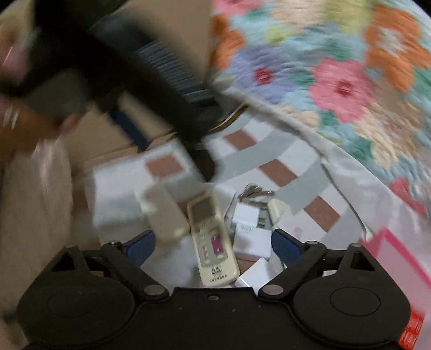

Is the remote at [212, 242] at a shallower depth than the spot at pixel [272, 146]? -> yes
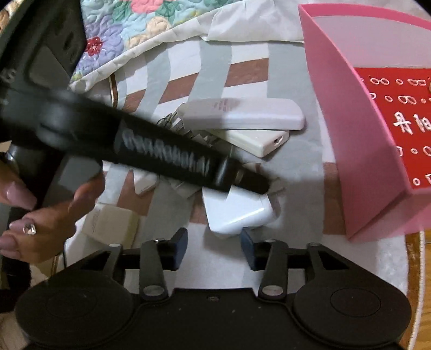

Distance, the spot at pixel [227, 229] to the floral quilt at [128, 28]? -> 429 millimeters
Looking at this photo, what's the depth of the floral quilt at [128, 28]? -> 311 millimeters
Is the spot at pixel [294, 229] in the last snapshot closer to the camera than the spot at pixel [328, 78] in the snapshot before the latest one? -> yes
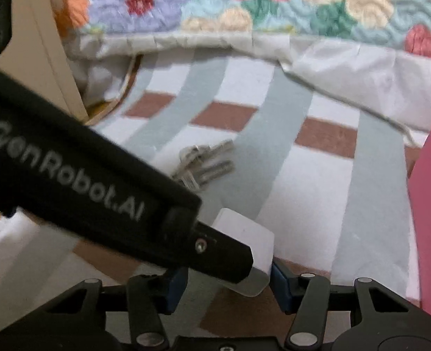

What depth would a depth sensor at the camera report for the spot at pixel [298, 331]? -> 54 millimeters
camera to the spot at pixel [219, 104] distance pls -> 362 millimeters
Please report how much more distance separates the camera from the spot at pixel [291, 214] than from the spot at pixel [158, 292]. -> 124 millimeters
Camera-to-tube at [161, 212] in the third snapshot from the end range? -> 312 millimeters
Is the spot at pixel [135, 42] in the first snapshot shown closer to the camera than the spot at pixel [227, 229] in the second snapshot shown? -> yes
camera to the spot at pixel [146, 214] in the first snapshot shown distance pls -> 307 millimeters
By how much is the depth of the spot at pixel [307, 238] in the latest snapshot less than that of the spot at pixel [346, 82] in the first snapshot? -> 141 millimeters
